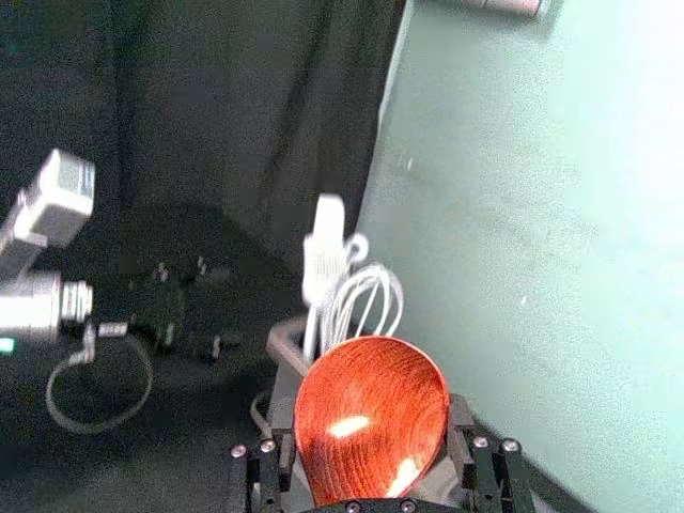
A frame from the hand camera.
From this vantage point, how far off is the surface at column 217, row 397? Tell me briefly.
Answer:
The camera sees the surface at column 217, row 397 at a depth of 45.0 centimeters.
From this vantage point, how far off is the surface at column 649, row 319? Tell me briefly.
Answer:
The camera sees the surface at column 649, row 319 at a depth of 63.8 centimeters.
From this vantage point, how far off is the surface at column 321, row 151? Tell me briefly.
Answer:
The camera sees the surface at column 321, row 151 at a depth of 90.9 centimeters.
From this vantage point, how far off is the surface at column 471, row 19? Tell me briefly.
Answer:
The camera sees the surface at column 471, row 19 at a depth of 74.0 centimeters.
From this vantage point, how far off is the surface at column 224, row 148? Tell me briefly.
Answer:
The camera sees the surface at column 224, row 148 at a depth of 82.6 centimeters.
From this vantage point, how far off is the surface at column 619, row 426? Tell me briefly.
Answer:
The camera sees the surface at column 619, row 426 at a depth of 69.1 centimeters.
